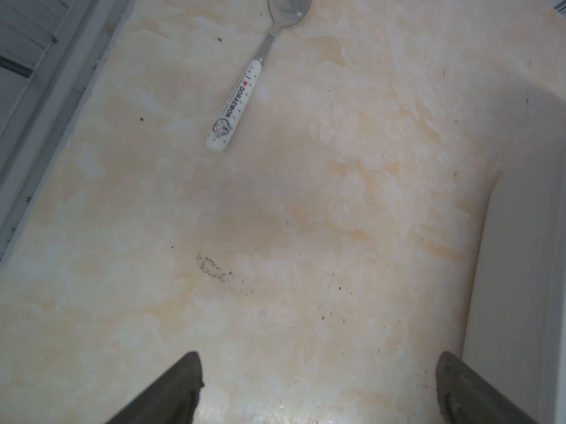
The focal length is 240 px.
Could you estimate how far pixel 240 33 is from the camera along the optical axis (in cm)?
22.0

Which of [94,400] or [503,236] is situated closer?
[94,400]

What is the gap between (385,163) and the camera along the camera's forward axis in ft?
0.727

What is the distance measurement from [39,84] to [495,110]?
1.465ft

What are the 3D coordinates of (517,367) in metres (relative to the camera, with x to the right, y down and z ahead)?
(0.168, 0.104, 0.146)

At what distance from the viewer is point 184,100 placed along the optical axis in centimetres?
20.3

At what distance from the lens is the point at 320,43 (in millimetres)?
231

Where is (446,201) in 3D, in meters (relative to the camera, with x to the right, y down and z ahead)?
(0.167, -0.010, 0.225)

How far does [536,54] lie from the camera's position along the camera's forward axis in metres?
0.279

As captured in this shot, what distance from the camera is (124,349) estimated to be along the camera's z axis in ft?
0.553

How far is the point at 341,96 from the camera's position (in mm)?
225

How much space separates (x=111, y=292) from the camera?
0.173 metres

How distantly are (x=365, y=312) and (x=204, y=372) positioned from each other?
0.132 metres

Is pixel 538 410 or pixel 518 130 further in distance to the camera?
pixel 518 130

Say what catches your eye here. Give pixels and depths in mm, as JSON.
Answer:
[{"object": "white-handled spoon", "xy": [236, 99], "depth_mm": 199}, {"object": "box wall", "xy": [515, 275], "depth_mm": 169}]

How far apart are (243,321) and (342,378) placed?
9.3 centimetres

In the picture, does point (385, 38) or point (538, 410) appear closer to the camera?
point (538, 410)

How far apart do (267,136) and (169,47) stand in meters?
0.100
